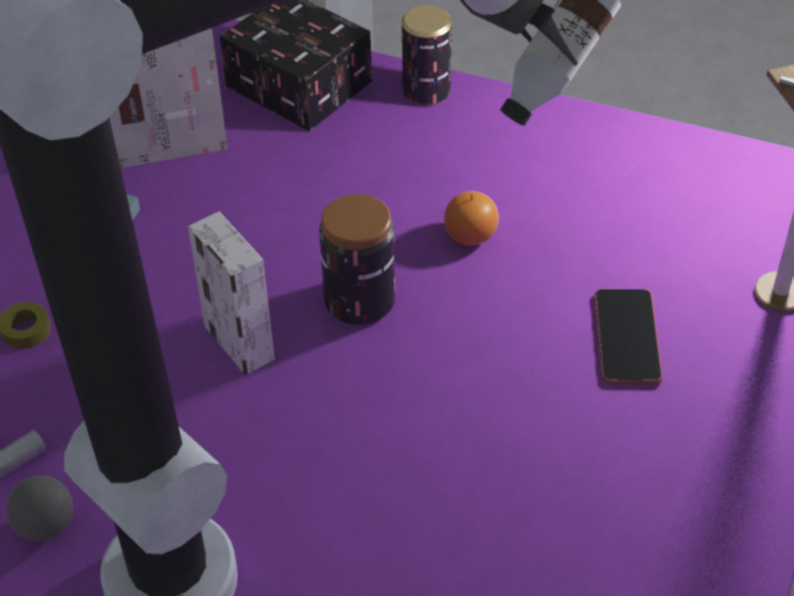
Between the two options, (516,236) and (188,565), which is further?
(516,236)

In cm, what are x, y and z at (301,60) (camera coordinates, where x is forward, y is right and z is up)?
(188.6, -12.4, 30.9)

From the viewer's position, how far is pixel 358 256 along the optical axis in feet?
5.26

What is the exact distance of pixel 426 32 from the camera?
1.87 m

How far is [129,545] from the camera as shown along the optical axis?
1358 millimetres

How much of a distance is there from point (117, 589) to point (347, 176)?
66.0 centimetres

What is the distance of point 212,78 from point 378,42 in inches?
66.80

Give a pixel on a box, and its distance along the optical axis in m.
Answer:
[297, 61], 1.885 m

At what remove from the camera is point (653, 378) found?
5.329ft

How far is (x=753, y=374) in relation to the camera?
1.64 meters

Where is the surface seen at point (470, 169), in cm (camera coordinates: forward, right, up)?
(187.1, 9.5, 16.6)

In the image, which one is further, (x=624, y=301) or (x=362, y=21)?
(x=362, y=21)

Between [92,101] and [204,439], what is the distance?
2.291 feet

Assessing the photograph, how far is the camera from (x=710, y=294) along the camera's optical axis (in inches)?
67.72

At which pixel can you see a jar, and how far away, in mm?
(357, 258), 1605 mm

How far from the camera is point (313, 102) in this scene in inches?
74.68

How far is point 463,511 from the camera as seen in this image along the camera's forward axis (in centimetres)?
151.9

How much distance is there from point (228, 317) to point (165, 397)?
1.246 feet
